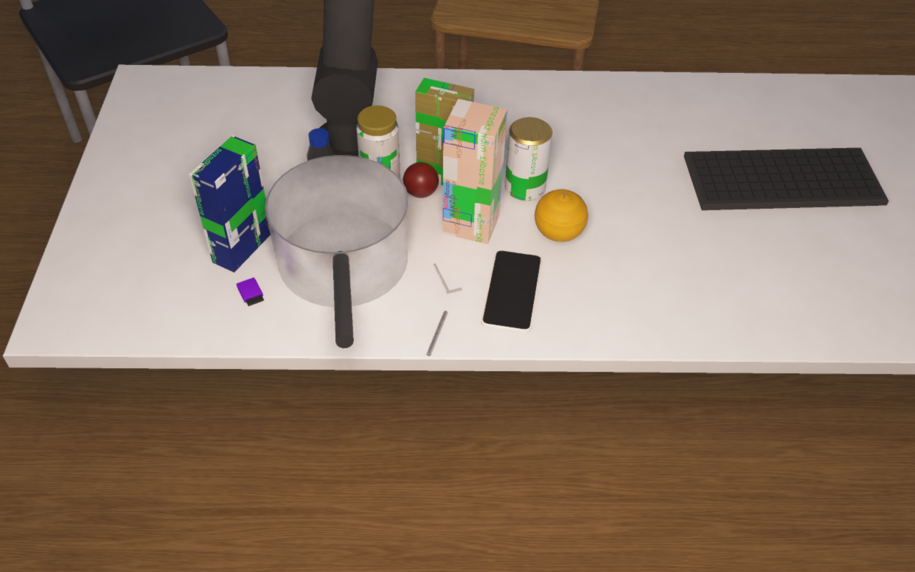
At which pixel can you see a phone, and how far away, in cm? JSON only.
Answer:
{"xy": [512, 292], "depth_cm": 134.1}

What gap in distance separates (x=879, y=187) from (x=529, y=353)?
669mm

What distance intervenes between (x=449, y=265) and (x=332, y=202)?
0.693ft

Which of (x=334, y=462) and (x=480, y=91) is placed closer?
(x=480, y=91)

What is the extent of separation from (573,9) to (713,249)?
52.19 inches

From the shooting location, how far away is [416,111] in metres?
1.41

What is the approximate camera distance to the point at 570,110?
163.4 cm

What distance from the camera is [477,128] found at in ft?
4.16

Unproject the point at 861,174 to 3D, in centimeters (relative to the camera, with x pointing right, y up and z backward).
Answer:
(65.8, 18.2, -151.2)

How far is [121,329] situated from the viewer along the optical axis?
129.3 centimetres

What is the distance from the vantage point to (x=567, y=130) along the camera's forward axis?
159.8 cm

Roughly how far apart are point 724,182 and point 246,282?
768 millimetres

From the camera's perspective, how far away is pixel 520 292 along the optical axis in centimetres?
134.2

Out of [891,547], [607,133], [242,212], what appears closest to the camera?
[242,212]

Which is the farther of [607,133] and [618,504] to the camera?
[618,504]

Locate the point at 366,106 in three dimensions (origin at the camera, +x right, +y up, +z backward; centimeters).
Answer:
(-13.8, 27.2, -141.0)

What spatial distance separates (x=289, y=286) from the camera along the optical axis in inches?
52.72

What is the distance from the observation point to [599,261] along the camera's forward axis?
4.580ft
